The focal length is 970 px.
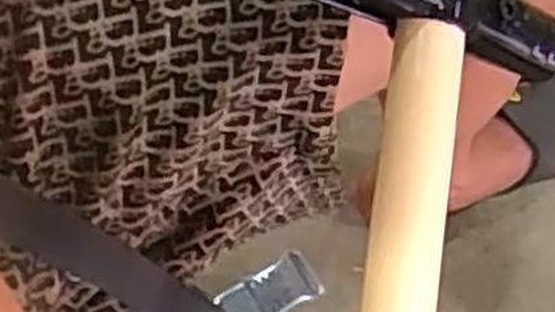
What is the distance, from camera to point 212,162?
1.506 feet

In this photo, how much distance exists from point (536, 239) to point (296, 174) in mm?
446

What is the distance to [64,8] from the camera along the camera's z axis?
1.321 feet

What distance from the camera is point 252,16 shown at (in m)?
0.41

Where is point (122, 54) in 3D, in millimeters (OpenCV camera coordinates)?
(-65, -43, 405)

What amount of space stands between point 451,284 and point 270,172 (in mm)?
435

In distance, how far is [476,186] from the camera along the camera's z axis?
812mm

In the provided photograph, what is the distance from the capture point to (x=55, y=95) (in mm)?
409

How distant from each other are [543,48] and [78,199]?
212 millimetres

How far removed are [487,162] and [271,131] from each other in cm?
39.9

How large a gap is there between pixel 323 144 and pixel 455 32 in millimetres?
111

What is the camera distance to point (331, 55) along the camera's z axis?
0.42 meters

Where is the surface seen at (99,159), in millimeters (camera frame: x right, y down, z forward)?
(-78, 1, 426)

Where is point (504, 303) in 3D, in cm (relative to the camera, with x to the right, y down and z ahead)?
(20.0, 13.0, 85.3)

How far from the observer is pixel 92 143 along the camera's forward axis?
1.394 feet

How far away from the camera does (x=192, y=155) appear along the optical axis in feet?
1.43

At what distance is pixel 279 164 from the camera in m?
0.47

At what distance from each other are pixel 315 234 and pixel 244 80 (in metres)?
0.47
